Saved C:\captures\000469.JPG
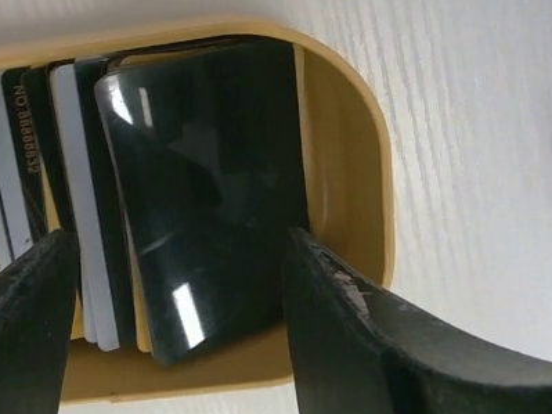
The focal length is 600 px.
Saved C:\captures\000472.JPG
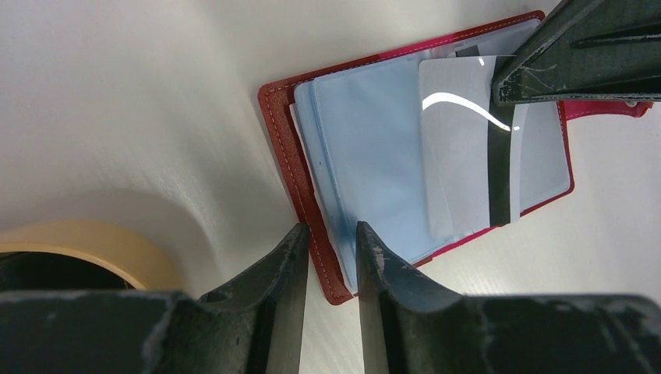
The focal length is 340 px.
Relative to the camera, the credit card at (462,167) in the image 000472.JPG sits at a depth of one hundred sixty-five millimetres.
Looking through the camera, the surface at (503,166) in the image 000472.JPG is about one hundred seventy-two millimetres away.
